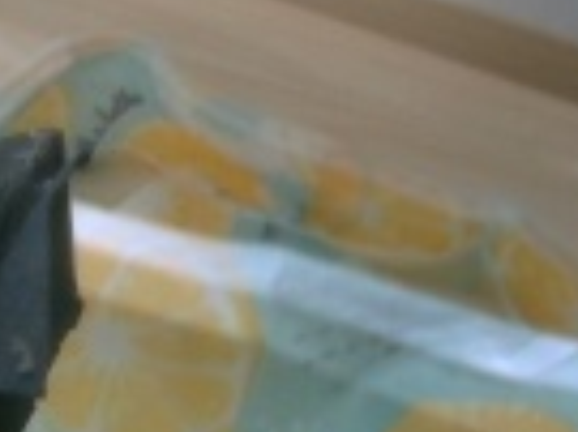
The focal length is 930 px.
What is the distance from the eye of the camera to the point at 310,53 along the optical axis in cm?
26.7

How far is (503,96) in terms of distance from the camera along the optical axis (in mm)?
260

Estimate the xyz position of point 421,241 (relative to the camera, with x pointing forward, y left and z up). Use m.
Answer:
(0.209, -0.030, -0.005)

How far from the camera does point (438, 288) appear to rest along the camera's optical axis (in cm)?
20.8

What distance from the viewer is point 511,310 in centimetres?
20.4

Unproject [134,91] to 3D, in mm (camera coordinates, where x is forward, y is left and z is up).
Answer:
(213, 35, 29)

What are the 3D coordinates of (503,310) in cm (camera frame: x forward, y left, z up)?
(20.4, -4.7, -2.0)

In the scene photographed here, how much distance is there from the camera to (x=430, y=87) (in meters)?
0.261

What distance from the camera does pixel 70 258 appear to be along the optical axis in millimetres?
95

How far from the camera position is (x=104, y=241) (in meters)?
0.133

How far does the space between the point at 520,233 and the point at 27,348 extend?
14.7 centimetres

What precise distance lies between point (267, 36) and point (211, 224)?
0.081m

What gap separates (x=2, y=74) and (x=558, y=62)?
0.159 meters

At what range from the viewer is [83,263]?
0.131 meters

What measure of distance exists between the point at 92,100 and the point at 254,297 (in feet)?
0.334

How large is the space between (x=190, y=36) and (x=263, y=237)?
0.086 m

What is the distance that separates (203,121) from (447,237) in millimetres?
62

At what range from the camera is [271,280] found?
0.129 m
